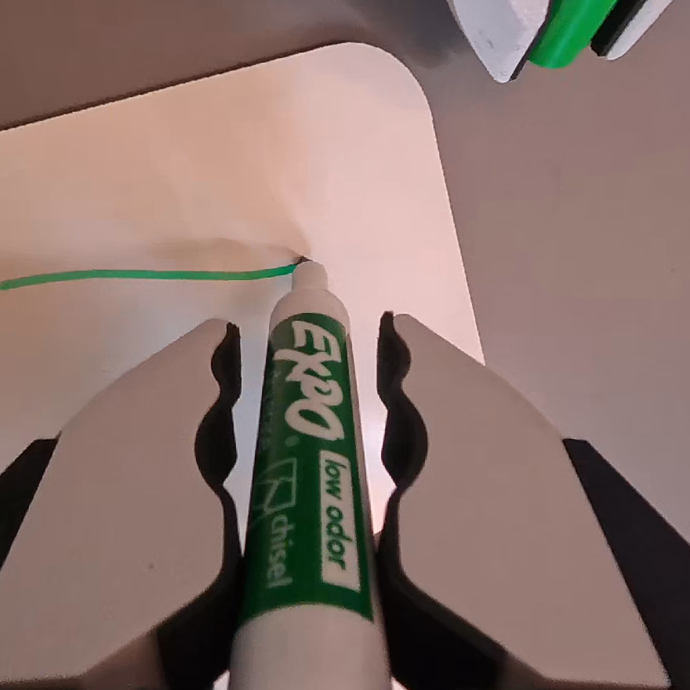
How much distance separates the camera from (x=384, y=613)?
7.6cm

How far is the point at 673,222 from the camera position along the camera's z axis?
194 mm

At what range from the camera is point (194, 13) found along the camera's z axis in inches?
5.75

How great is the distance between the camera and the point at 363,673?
0.063 meters

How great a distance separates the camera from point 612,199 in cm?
18.7
